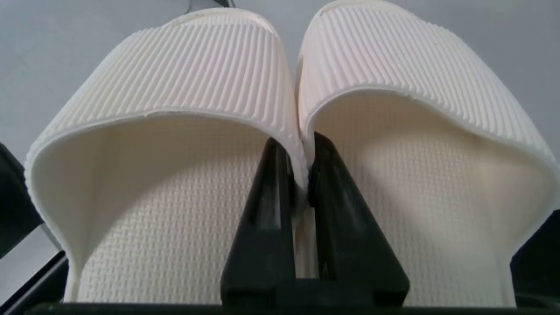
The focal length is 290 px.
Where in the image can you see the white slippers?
[175,96]

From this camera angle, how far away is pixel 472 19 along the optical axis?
34.4 centimetres

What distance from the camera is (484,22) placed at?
0.34 m

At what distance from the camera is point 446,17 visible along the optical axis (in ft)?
1.15
